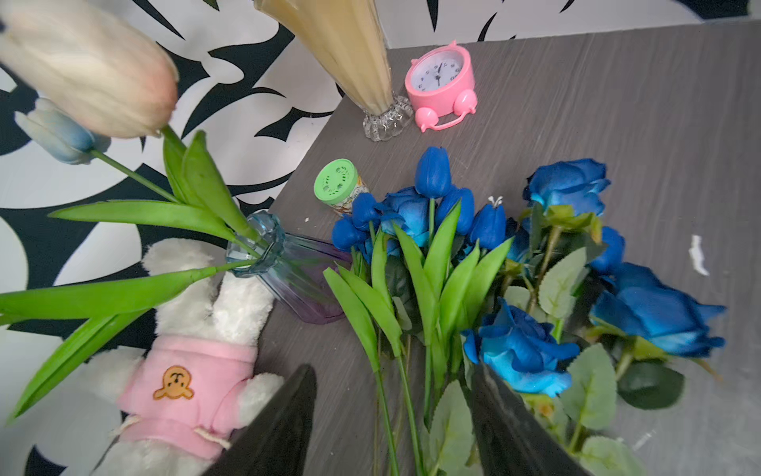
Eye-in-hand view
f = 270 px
In this photo, which edge of the deep-blue fabric rose at (646, 308) faces toward the plush bunny: right or left? Answer: left
If the hand sits mid-frame, which side of it, left or right, has more room to spare because of the deep-blue fabric rose at (646, 308)? Answer: left
Which side border of the image, left or right, has more space between it and the plush bunny? Answer: right
If a sensor reports each object's distance from the lens in meters, which reading would be lower, the deep-blue fabric rose at (646, 308) or the plush bunny? Answer: the deep-blue fabric rose
If this photo were rotated 180 degrees, which would then sit nearer the top edge, the purple vase or the plush bunny? Answer: the plush bunny
